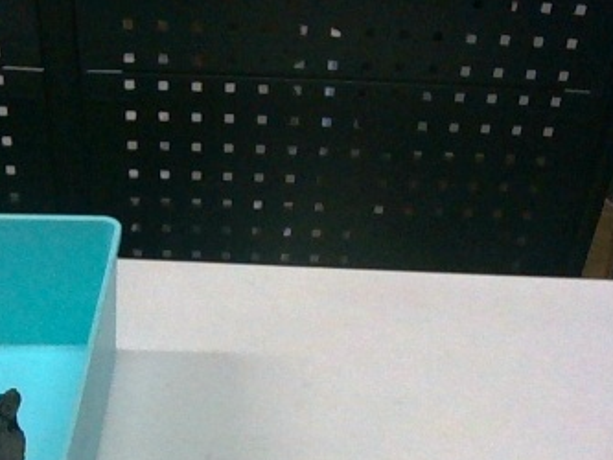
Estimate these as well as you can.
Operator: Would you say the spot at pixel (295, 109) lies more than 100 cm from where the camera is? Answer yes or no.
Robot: no
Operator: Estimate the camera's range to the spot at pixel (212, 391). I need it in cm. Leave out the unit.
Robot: 48.1
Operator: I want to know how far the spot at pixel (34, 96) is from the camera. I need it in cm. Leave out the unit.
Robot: 80.6
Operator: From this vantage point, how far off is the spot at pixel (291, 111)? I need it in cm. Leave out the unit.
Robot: 83.6
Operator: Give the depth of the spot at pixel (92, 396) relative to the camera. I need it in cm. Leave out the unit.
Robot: 37.1
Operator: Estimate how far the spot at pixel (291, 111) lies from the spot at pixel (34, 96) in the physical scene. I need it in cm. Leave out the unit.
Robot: 28.7
